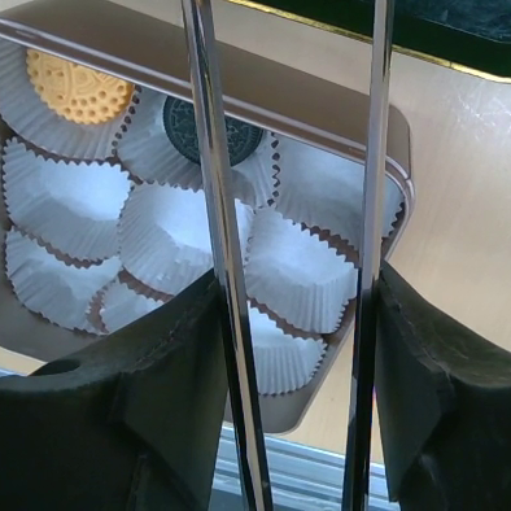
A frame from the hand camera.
Suppose the orange cookie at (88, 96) gets towed away from the paper cup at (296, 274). Which side of the orange cookie is at the front, left or right?
Options: left | right
=> left
To slide the paper cup horizontally in the image until it touches the orange cookie, which way does the paper cup move, right or left?
Options: left | right
=> left
